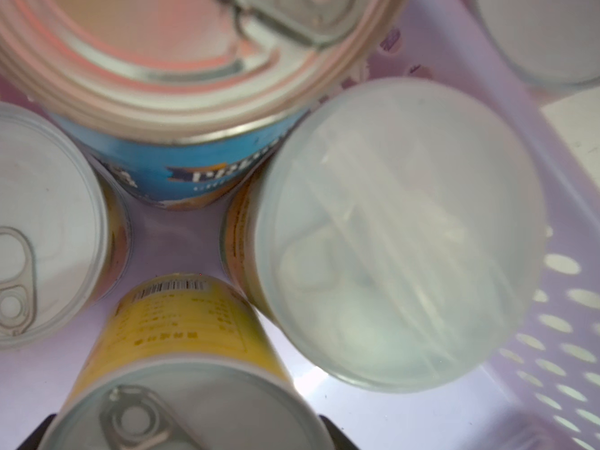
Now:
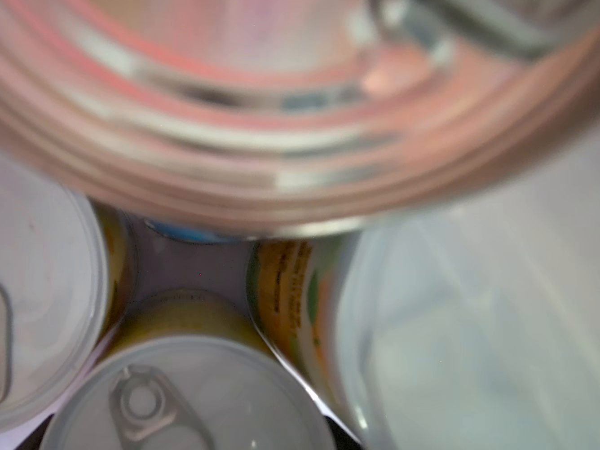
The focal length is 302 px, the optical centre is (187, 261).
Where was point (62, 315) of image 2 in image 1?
[73, 256]
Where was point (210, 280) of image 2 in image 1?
[191, 243]
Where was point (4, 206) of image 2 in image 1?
[26, 175]
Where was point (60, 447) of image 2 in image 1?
moved
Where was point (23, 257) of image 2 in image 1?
[42, 213]
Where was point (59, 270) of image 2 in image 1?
[70, 222]
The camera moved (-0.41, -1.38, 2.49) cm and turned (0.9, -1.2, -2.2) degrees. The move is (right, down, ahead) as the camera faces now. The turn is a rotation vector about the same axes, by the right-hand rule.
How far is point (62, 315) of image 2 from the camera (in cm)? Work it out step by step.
Same point in image 1: (73, 256)
Lens distortion: small
With the camera's turn undone = (73, 256) rotated by (-0.9, 1.2, 2.2) degrees = (80, 257)
Disparity in y = 257 - 315 = -58 px
Pixels from centre = 257 - 261 = -4 px
Depth = (focal length · move down - pixels from centre · move ahead) / disparity = (302 · (-1.38) - (-4) · 2.49) / (-58) = (-416.76 - (-9.96)) / (-58) = -406.8 / (-58) = 7.0 cm
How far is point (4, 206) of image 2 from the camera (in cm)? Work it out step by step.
Same point in image 1: (26, 175)
Lens distortion: small
With the camera's turn undone = (26, 175) rotated by (-0.9, 1.2, 2.2) degrees = (38, 175)
Disparity in x = 38 - 4 = 34 px
Pixels from centre = 38 - 187 = -149 px
Depth = (focal length · move right - pixels from centre · move ahead) / disparity = (302 · (-0.41) - (-149) · 2.49) / 34 = (-123.82 - (-371.01)) / 34 = 247.19 / 34 = 7.3 cm
